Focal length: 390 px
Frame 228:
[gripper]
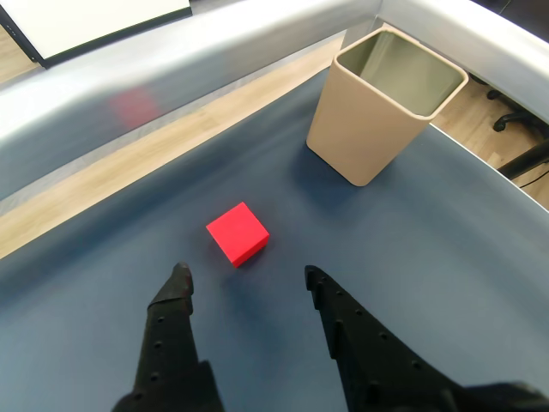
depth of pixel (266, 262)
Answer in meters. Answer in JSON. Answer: {"estimate_m": 0.230}
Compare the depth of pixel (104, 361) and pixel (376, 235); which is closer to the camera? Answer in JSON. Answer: {"estimate": "pixel (104, 361)"}
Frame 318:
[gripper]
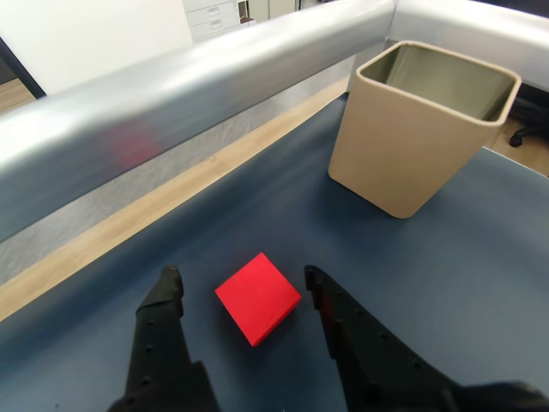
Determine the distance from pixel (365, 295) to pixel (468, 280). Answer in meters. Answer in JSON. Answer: {"estimate_m": 0.059}
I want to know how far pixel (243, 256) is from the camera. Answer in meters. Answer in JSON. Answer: {"estimate_m": 0.215}
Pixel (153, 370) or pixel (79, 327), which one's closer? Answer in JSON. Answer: {"estimate": "pixel (153, 370)"}
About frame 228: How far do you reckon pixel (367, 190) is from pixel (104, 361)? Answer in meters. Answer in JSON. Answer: {"estimate_m": 0.203}
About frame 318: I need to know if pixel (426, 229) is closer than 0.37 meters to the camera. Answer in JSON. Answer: {"estimate": true}
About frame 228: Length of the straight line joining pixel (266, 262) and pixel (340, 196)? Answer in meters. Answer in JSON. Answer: {"estimate_m": 0.071}
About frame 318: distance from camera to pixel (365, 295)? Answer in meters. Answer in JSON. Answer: {"estimate_m": 0.188}
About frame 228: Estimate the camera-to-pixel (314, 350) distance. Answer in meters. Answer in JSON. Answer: {"estimate_m": 0.199}
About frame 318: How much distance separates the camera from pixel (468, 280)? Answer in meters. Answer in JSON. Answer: {"estimate_m": 0.186}
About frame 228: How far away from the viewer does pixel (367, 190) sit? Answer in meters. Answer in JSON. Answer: {"estimate_m": 0.267}
